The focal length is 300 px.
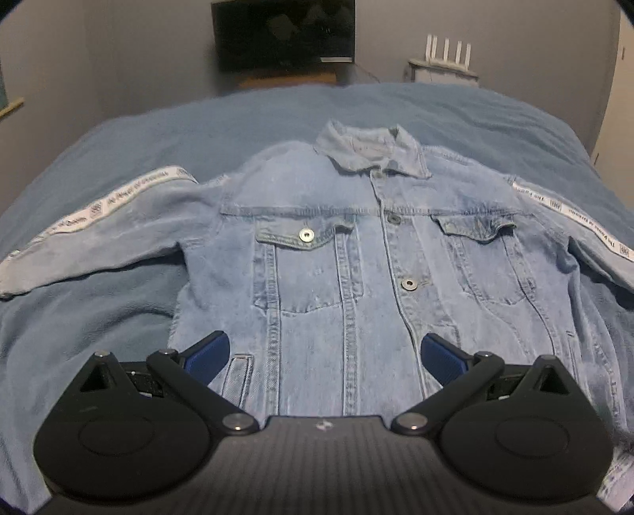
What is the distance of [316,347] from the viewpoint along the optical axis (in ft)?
0.893

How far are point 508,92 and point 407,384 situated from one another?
2300mm

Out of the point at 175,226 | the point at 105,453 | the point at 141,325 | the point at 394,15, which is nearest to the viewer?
the point at 105,453

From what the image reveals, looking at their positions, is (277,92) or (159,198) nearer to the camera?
(159,198)

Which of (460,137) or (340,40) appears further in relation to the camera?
(340,40)

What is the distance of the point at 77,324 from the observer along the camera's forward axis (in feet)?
0.867

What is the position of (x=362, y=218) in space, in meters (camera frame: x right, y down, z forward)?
(0.052, -0.066, 0.402)

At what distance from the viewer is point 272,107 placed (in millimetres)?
715

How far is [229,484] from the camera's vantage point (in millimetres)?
41

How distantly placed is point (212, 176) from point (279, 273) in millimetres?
260

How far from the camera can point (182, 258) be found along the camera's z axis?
0.345 m

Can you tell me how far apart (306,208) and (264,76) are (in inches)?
64.84

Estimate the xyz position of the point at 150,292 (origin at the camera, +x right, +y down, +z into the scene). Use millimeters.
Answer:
(-203, 30, 305)

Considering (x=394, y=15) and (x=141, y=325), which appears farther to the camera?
(x=394, y=15)

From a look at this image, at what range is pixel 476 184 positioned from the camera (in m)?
0.455

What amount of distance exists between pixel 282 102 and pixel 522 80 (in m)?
1.969

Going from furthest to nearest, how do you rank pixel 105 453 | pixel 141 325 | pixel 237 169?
pixel 237 169 → pixel 141 325 → pixel 105 453

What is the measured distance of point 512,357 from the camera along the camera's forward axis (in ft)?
0.776

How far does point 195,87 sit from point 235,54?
0.411 meters

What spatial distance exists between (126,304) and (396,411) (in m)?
0.304

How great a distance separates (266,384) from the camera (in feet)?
0.794

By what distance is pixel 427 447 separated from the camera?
2.02 inches

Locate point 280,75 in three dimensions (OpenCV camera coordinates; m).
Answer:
(-0.272, -1.179, 1.553)
